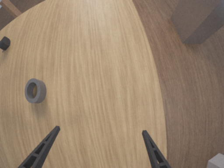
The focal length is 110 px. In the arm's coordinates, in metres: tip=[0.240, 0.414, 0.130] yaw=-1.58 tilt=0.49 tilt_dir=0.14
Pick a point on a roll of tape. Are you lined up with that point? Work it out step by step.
Roll of tape: pixel (40, 91)
Spot straight below the gripper: (106, 121)
Error right in the image ≈ -0.118 m
Error up in the image ≈ 0.042 m
Image right, in the arm's axes = (cos(yaw), sin(yaw)) = (cos(-1.58), sin(-1.58)) = (-0.009, -1.000)
Image up, in the arm's axes = (-sin(yaw), cos(yaw)) = (1.000, -0.009)
Move = error right × image right + error up × image up = -0.118 × (-0.009, -1.000) + 0.042 × (1.000, -0.009) = (0.043, 0.118) m
Goal = tip + move = (0.240, 0.414) + (0.043, 0.118) = (0.283, 0.532) m
Length of the move = √(0.043² + 0.118²) = 0.126 m
Lined up (within 0.02 m)? 0.126 ≥ 0.02, so no
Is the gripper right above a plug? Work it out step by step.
Plug: pixel (5, 44)
Spot straight below the gripper: (106, 121)
Error right in the image ≈ -0.323 m
Error up in the image ≈ 0.176 m
Image right, in the arm's axes = (cos(yaw), sin(yaw)) = (cos(-1.58), sin(-1.58)) = (-0.009, -1.000)
Image up, in the arm's axes = (-sin(yaw), cos(yaw)) = (1.000, -0.009)
Move = error right × image right + error up × image up = -0.323 × (-0.009, -1.000) + 0.176 × (1.000, -0.009) = (0.179, 0.321) m
Goal = tip + move = (0.240, 0.414) + (0.179, 0.321) = (0.419, 0.735) m
Length of the move = √(0.179² + 0.321²) = 0.368 m
Lined up (within 0.02 m)? 0.368 ≥ 0.02, so no
